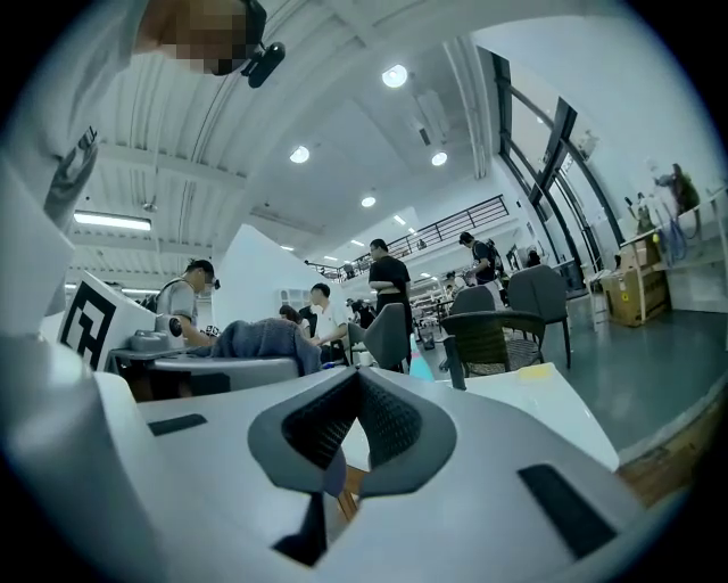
Prompt: Depth of the cloth located at (262, 339) from the viewer?
[a] 0.05 meters
[b] 0.11 meters
Response: b

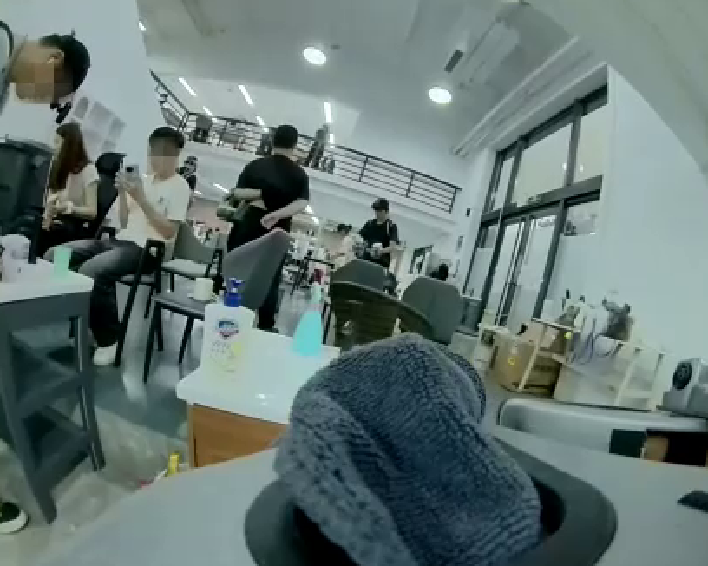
Prompt: Depth of the dark grey cloth located at (398, 471) from the viewer?
[a] 0.02 meters
[b] 0.06 meters
[c] 0.04 meters
[d] 0.03 meters
Response: b

